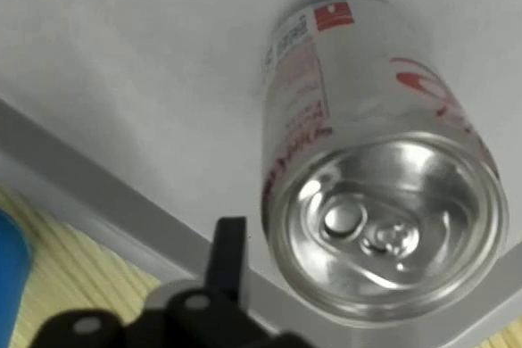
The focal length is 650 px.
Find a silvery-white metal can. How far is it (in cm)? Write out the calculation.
Position in the image: (384, 196)
Edges: (262, 192), (471, 126)
Apparent size = √((471 - 262)² + (192 - 126)²) = 219 px
True size ≈ 4.9 cm
Depth = focal length × true size / apparent size = 650 × 4.9 / 219 = 14.5 cm
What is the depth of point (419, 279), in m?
0.154
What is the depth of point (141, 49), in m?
0.233
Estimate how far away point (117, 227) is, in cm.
25.5
